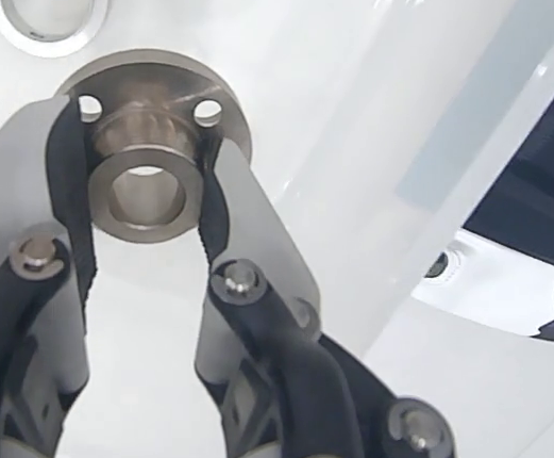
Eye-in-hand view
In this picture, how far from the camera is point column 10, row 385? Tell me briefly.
About 7cm.

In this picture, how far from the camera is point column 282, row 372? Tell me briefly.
About 8cm.

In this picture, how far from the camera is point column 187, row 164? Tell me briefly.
About 12cm.

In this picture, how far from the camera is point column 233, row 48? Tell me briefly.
About 22cm.

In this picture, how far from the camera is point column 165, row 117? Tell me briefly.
About 12cm.

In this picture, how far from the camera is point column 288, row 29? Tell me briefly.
About 22cm.

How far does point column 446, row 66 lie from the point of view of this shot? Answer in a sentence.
The camera is 24cm from point column 446, row 66.

